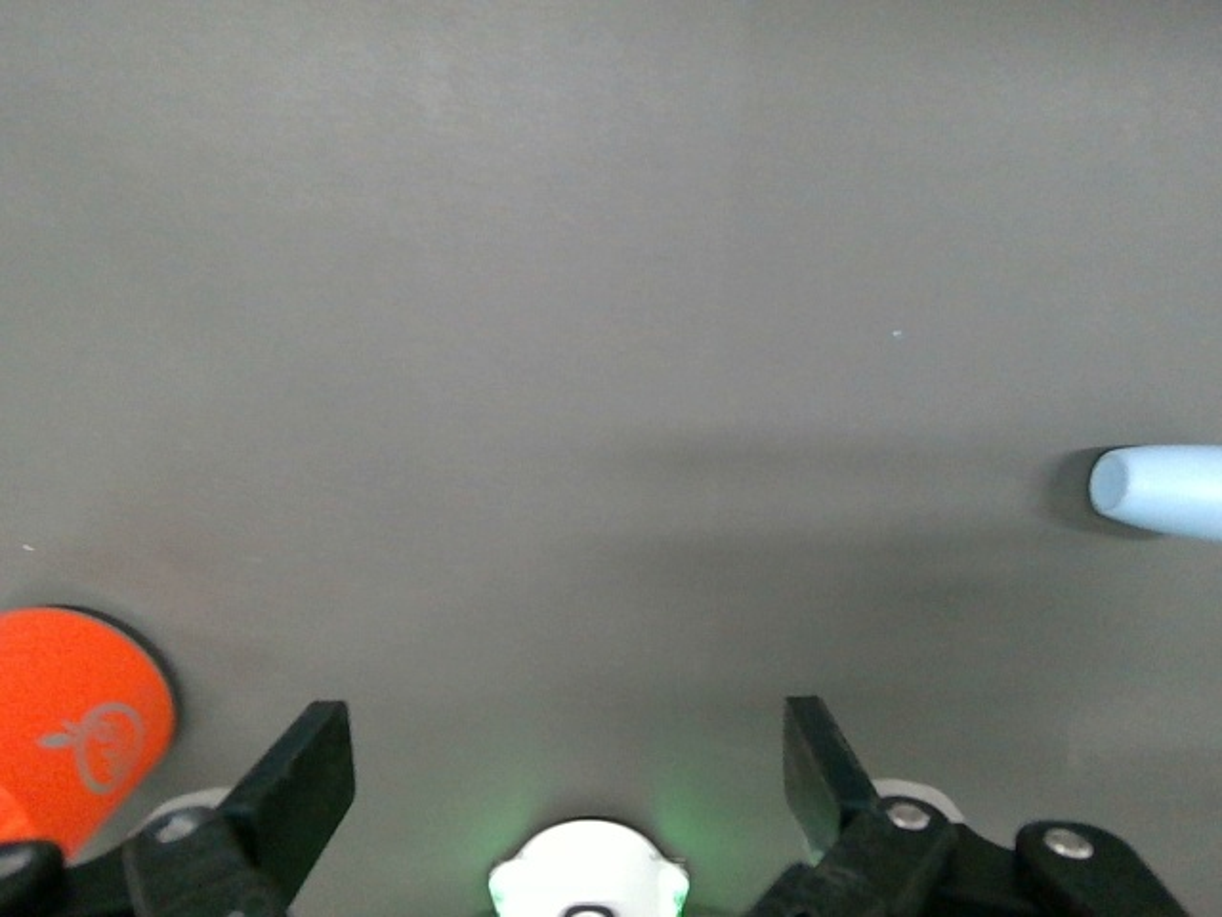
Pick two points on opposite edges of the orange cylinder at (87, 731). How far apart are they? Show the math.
True size ~ 17.2 cm
Opposite edges: (87, 612), (87, 837)
Apparent size = 837 - 612 = 225 px
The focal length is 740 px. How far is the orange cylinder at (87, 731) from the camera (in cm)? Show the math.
Depth = focal length * true size / apparent size = 740 * 17.2 / 225 = 56.6 cm
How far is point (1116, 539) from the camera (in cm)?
62.5
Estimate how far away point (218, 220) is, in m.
0.531
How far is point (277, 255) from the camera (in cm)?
54.0
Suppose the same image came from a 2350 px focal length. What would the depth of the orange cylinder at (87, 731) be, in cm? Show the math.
Depth = focal length * true size / apparent size = 2350 * 17.2 / 225 = 179.6 cm
